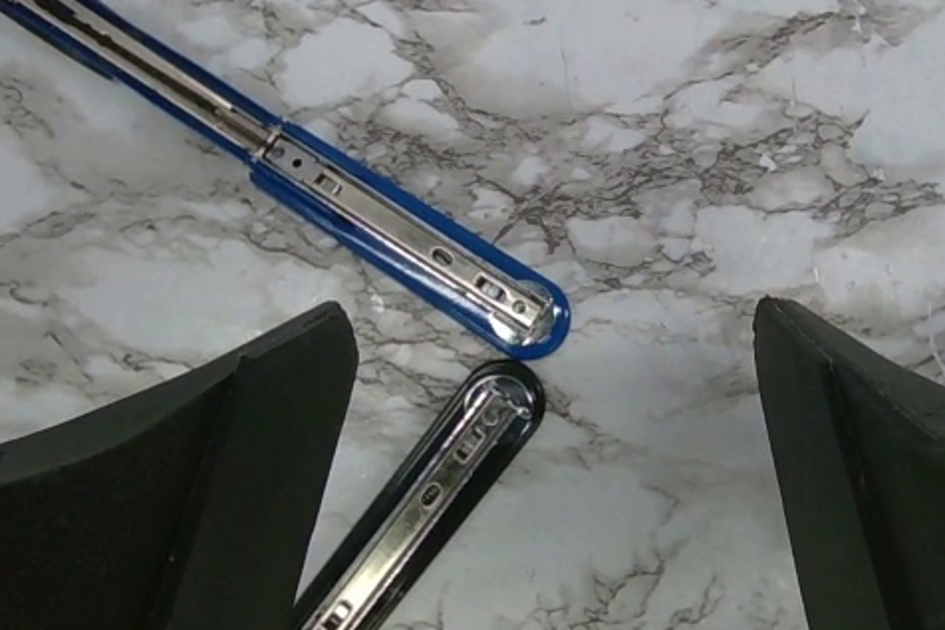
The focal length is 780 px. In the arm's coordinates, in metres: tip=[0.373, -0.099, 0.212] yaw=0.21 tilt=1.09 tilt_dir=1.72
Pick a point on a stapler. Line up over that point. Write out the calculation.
Stapler: pixel (276, 154)
Going straight down, the gripper lands at: (521, 353)
Error right in the picture ≈ -0.101 m
Error up in the picture ≈ 0.080 m
Picture right, in the arm's axes = (cos(yaw), sin(yaw)) = (cos(0.21), sin(0.21)) = (0.978, 0.208)
Picture up, in the arm's axes = (-sin(yaw), cos(yaw)) = (-0.208, 0.978)
Move = error right × picture right + error up × picture up = -0.101 × (0.978, 0.208) + 0.080 × (-0.208, 0.978) = (-0.115, 0.057) m
Target = tip + move = (0.373, -0.099) + (-0.115, 0.057) = (0.258, -0.042) m
Length of the move = √((-0.115)² + 0.057²) = 0.128 m
Lined up to begin with (within 0.02 m)? 0.128 ≥ 0.02, so no
